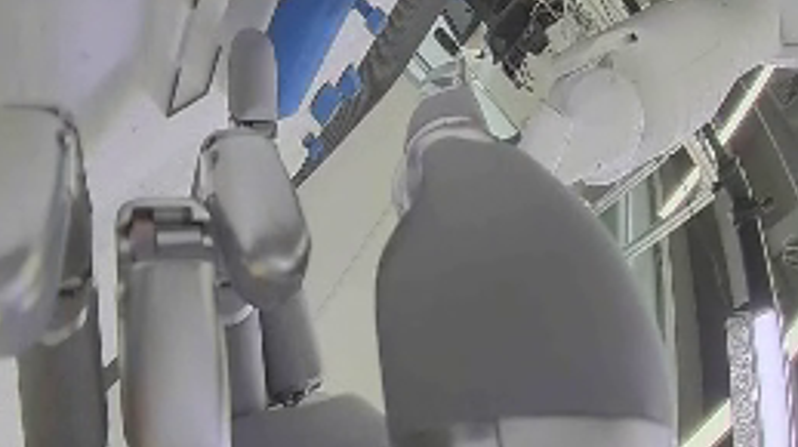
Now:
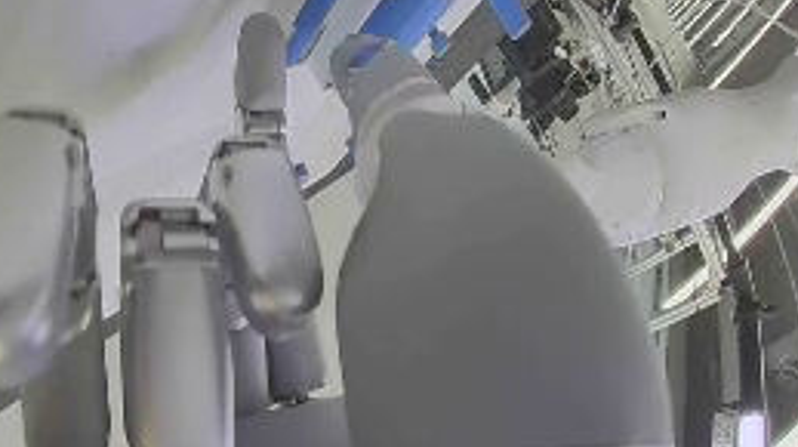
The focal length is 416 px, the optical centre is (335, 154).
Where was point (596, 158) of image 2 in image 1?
[572, 98]
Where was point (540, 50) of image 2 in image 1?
out of view
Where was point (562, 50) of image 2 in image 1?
out of view
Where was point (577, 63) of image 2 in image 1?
out of view
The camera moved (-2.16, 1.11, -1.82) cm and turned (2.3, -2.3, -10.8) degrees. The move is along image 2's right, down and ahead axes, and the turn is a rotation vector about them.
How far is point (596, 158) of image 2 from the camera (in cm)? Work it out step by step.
Same point in image 1: (572, 98)
Lens distortion: too large to triangulate
Depth by eye: about 33.5 cm
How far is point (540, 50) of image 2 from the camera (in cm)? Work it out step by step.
Same point in image 1: out of view, so can't triangulate
Depth by eye: about 146.0 cm
